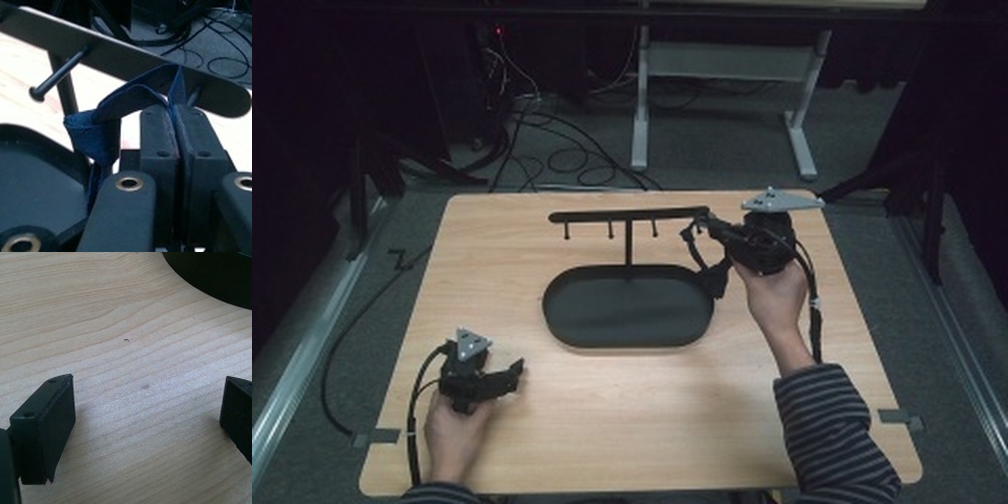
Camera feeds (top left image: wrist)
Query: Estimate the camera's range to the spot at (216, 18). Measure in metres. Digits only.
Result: 1.790
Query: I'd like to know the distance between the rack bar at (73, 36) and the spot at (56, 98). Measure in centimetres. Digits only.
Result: 26.1
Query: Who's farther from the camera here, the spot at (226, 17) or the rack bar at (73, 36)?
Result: spot at (226, 17)
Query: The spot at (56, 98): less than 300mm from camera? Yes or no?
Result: No
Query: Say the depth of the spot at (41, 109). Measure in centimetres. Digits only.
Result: 42.3
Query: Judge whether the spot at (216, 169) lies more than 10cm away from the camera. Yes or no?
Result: No
